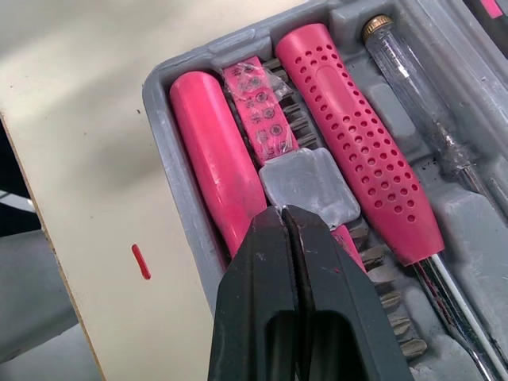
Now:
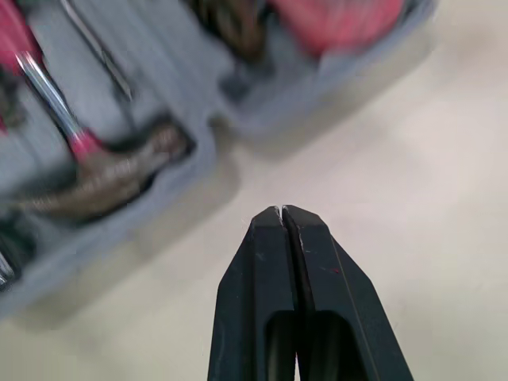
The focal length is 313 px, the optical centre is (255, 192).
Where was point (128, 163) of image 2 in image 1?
out of view
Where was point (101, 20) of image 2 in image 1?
out of view
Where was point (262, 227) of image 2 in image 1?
on the gripper
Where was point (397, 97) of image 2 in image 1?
out of view
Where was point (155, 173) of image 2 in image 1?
out of view
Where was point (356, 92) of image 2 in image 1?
out of view
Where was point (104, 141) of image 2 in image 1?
out of view
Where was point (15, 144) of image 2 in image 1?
hidden
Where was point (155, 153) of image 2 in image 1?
out of view
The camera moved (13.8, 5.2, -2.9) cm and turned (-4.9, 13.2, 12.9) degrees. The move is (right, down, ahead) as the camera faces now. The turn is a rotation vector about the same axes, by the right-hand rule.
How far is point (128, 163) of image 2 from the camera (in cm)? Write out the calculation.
Same point in image 1: out of view, so can't triangulate
Estimated depth ≈ 13.3 cm
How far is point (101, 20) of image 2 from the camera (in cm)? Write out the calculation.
Same point in image 1: out of view, so can't triangulate
Estimated depth ≈ 14.6 cm
